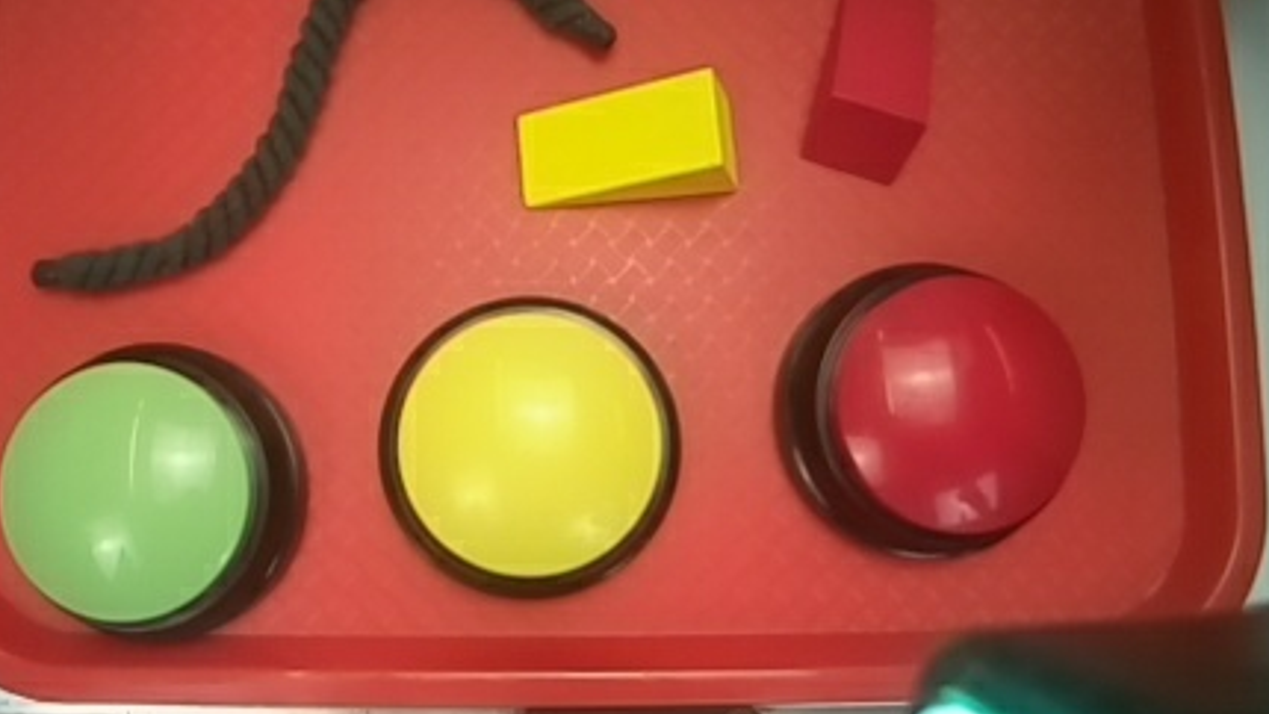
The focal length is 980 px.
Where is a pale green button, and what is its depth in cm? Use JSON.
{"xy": [137, 491], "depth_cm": 25.9}
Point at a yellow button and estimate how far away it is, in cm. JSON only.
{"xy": [532, 441], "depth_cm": 26.3}
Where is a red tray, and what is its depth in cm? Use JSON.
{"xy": [104, 69], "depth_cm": 31.4}
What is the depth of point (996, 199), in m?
0.311
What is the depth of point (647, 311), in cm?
30.5
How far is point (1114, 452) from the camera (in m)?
0.305
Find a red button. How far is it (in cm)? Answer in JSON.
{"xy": [948, 402], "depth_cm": 26.7}
